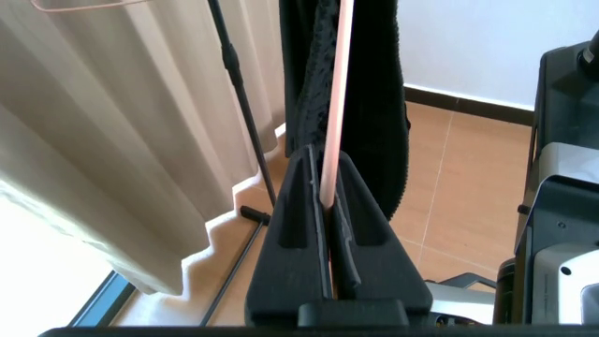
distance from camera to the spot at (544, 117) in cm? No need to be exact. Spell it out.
Thirty-eight centimetres.
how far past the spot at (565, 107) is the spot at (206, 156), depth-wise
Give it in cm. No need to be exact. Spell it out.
Sixty-seven centimetres.
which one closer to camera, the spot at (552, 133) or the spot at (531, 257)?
The spot at (531, 257).
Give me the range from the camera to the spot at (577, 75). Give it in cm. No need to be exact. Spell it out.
Forty centimetres.
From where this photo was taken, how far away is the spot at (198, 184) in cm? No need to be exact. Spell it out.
One hundred eleven centimetres.
